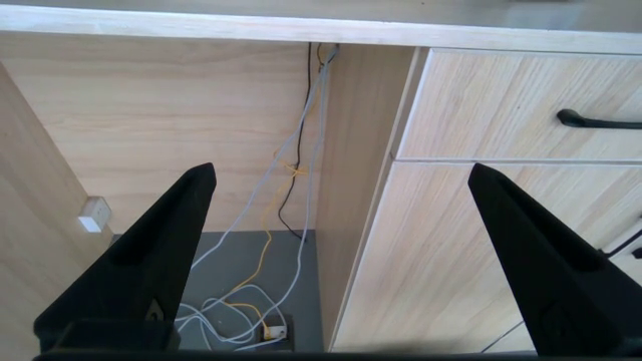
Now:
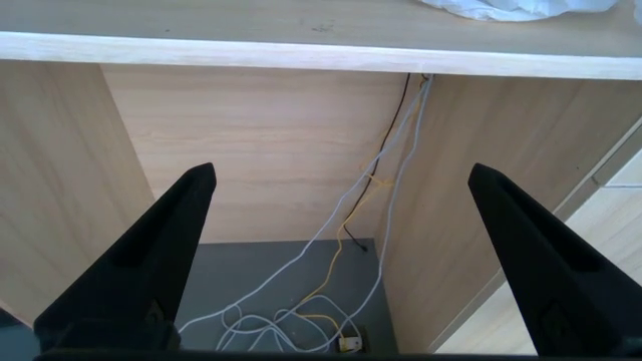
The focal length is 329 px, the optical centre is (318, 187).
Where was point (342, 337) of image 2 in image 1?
[265, 326]
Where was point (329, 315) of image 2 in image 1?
[253, 304]
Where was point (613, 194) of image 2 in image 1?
[411, 168]
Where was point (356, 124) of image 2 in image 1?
[270, 113]
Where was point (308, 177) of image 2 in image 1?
[233, 167]
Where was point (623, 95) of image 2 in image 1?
[398, 67]
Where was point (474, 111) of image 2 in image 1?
[347, 95]
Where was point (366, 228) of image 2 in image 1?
[303, 218]
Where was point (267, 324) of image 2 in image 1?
[193, 312]
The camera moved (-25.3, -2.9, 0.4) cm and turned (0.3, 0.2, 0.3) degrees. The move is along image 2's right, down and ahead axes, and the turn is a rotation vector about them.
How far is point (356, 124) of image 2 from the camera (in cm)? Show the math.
Match in image 1: (270, 113)
Lens distortion: small
With the camera's turn undone = (270, 113) rotated by (-0.3, -0.2, -0.3) degrees = (269, 115)
Shift in x = 269 - 356 = -87 px
Pixels from centre = 269 - 318 = -49 px
Depth = (focal length * move right - pixels from centre * move ahead) / shift = (329 * (-25.3) - (-49) * 0.4) / (-87) = (-8323.7 - (-19.6)) / (-87) = -8304.1 / (-87) = 95.4 cm
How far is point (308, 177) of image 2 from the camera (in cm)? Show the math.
Match in image 1: (233, 167)
Lens distortion: small
With the camera's turn undone = (233, 167) rotated by (-0.3, -0.2, -0.3) degrees = (232, 169)
Shift in x = 232 - 308 = -76 px
Pixels from centre = 232 - 318 = -86 px
Depth = (focal length * move right - pixels from centre * move ahead) / shift = (329 * (-25.3) - (-86) * 0.4) / (-76) = (-8323.7 - (-34.4)) / (-76) = -8289.3 / (-76) = 109.1 cm
